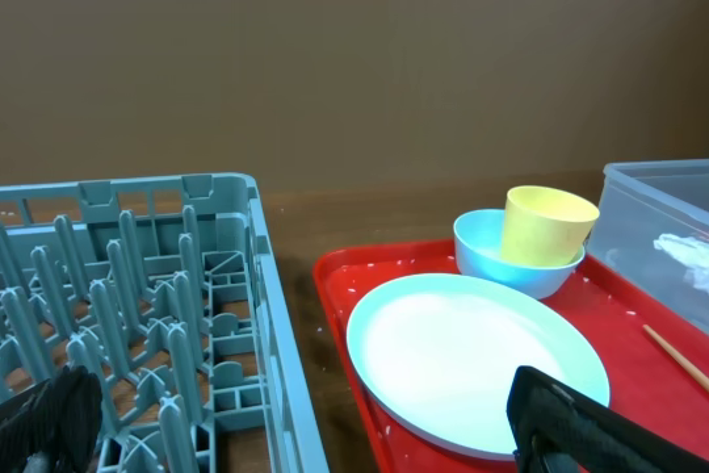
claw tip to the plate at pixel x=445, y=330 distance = 0.30 metres.
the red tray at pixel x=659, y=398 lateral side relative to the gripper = Right.
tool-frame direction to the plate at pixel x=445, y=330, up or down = Down.
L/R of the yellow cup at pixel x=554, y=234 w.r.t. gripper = Right.
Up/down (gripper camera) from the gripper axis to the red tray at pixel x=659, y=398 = Down.
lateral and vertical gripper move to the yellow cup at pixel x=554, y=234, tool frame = 0.22 metres to the right; 0.09 metres down.
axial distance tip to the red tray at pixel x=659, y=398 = 0.16 metres.
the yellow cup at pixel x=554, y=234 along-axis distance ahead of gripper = 0.27 metres.
